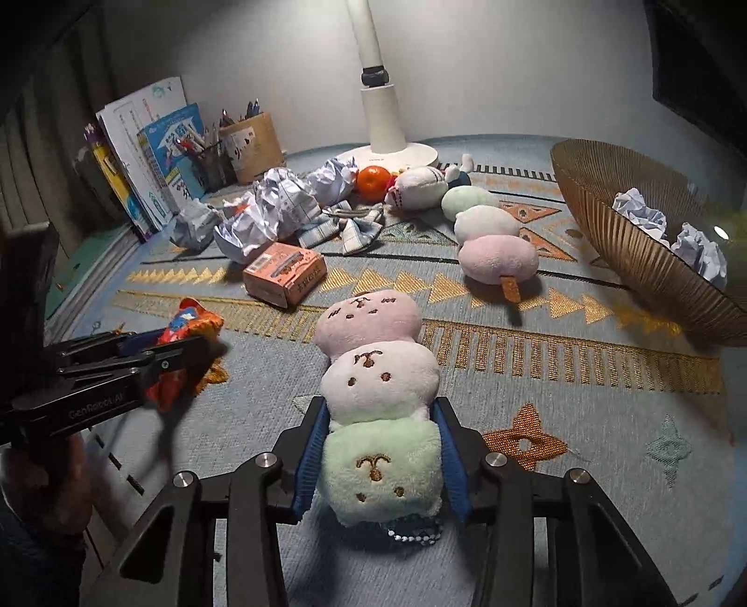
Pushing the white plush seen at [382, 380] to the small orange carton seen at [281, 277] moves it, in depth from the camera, farther
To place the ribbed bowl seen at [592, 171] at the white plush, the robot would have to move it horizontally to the left in the image.
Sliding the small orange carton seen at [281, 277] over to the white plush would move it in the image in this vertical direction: down.
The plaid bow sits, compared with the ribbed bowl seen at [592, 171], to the left in the photo.
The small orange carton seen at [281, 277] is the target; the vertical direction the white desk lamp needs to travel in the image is down.
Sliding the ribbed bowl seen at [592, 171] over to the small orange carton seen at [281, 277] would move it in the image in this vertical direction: down.
